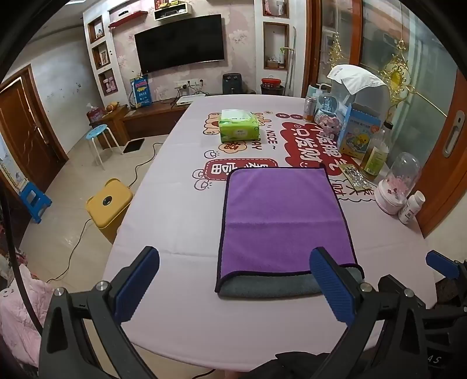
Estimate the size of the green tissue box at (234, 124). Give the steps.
Real span ~ 13.5 cm
Endpoints: (218, 126), (259, 123)
Span in pixels = sqrt((259 - 218)**2 + (126 - 123)**2) = 41 px
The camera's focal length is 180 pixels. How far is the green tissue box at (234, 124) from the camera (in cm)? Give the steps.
Depth = focal length * real span / span in pixels = 180 * 13.5 / 41 = 59.3 cm
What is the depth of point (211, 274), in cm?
32.1
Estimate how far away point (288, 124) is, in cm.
67.5
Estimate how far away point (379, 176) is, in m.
0.470
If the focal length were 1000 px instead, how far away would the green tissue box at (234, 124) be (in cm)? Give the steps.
Depth = focal length * real span / span in pixels = 1000 * 13.5 / 41 = 329.3 cm
